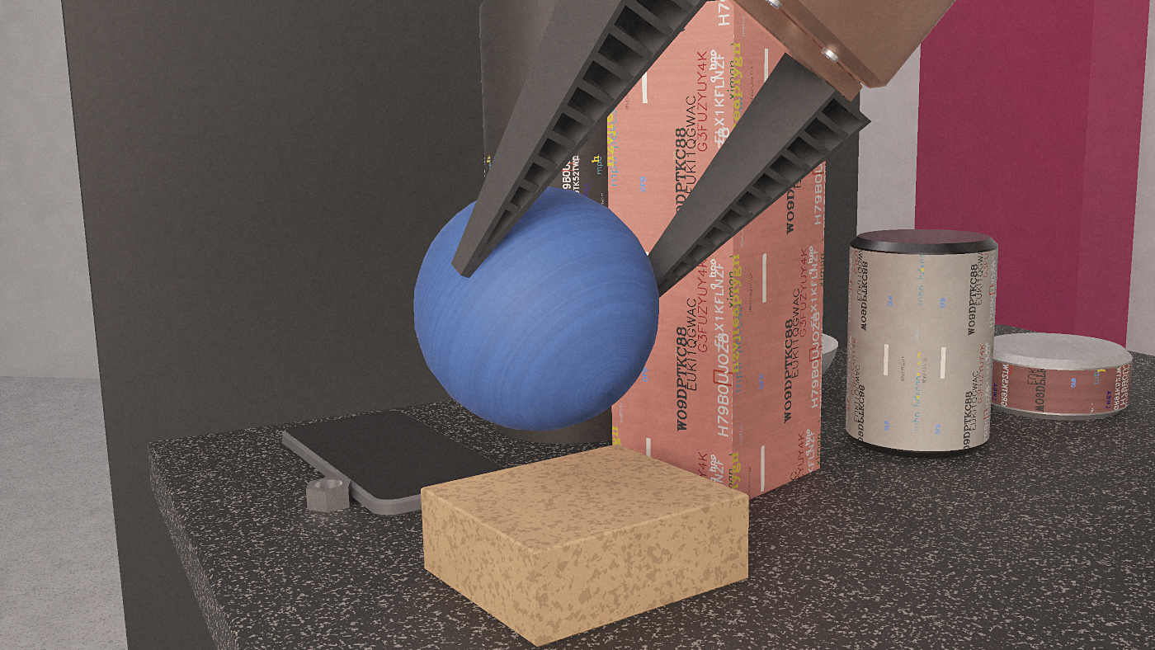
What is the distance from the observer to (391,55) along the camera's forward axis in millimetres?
865

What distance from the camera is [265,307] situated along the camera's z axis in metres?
0.85

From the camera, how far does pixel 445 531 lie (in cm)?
43.9

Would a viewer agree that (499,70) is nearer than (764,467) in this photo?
No

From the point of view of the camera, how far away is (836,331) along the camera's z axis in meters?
1.10

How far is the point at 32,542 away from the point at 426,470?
192.4 centimetres

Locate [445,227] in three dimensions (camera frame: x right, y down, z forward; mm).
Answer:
(-35, -26, 306)

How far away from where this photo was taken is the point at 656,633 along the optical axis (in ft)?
1.31

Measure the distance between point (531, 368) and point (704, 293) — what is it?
0.24 metres

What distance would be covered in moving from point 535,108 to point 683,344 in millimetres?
273

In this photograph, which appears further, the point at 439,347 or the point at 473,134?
the point at 473,134

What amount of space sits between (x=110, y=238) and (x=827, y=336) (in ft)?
1.61

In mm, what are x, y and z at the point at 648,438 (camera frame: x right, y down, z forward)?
(34, 54, 548)

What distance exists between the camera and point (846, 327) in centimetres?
110.2

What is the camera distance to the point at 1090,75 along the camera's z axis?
2.45m

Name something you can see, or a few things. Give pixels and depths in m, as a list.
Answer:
- phone [385, 458]: 0.579 m
- ball [539, 315]: 0.281 m

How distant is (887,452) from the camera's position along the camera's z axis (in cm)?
59.3
